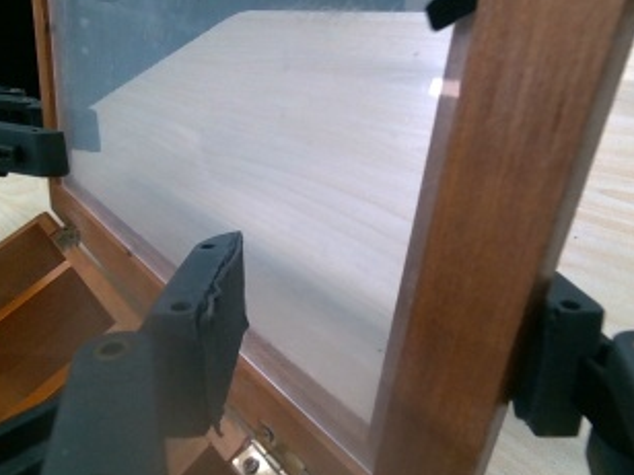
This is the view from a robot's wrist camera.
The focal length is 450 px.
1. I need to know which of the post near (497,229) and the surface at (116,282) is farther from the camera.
The surface at (116,282)
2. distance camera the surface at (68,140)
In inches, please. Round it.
9in
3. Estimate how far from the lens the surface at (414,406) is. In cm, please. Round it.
8cm
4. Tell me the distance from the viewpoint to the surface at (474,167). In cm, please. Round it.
6cm
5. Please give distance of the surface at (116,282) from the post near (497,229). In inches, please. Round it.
7in
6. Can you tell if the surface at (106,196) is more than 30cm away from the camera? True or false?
False
